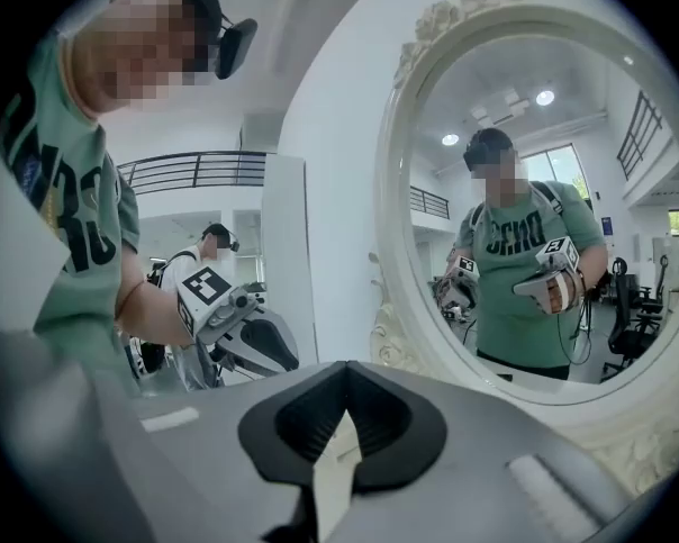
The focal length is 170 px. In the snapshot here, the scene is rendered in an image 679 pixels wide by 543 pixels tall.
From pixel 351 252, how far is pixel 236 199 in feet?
9.698

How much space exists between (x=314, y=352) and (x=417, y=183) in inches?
39.65

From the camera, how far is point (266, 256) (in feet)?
2.883

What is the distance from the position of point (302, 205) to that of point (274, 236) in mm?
253

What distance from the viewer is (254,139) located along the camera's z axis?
3.063 meters

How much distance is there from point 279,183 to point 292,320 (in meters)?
0.798

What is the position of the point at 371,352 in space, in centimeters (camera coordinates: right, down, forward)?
(7.8, 19.9, 38.6)

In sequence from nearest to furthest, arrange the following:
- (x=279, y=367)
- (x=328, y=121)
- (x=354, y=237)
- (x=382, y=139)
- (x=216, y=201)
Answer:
(x=279, y=367) < (x=382, y=139) < (x=354, y=237) < (x=328, y=121) < (x=216, y=201)

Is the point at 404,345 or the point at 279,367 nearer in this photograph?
the point at 279,367

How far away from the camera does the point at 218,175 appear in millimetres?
2617

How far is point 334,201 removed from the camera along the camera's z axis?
0.586 meters

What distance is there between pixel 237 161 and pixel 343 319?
12.438 feet

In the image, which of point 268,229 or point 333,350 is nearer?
point 333,350

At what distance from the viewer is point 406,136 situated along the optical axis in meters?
0.267

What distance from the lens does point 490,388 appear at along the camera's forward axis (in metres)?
0.158

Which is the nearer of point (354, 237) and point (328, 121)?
point (354, 237)

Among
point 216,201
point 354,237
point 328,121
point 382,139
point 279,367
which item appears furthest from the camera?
point 216,201

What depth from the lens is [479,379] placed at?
0.178 metres

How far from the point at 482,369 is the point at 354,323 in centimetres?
35.9

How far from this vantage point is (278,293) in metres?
0.897

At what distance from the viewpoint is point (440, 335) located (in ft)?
0.830

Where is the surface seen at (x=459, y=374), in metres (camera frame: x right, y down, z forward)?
(0.179, 0.156, 0.197)

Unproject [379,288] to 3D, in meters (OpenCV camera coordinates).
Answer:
(0.087, 0.037, 0.363)
